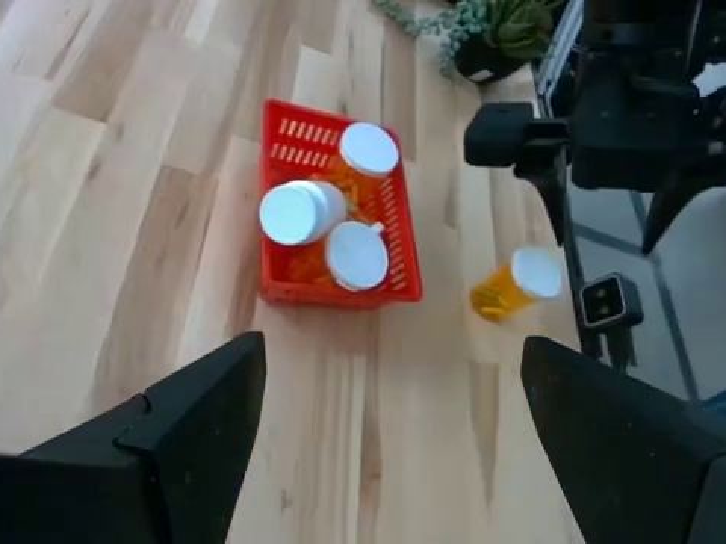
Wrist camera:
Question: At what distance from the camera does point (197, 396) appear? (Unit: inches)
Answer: About 2.9in.

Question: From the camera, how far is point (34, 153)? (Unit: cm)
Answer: About 32.5cm.

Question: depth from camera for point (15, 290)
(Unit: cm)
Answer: About 28.6cm.

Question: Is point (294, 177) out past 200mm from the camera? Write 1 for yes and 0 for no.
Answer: 1

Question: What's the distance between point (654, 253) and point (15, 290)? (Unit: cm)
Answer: About 249.7cm.

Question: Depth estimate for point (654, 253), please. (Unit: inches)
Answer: About 88.5in.

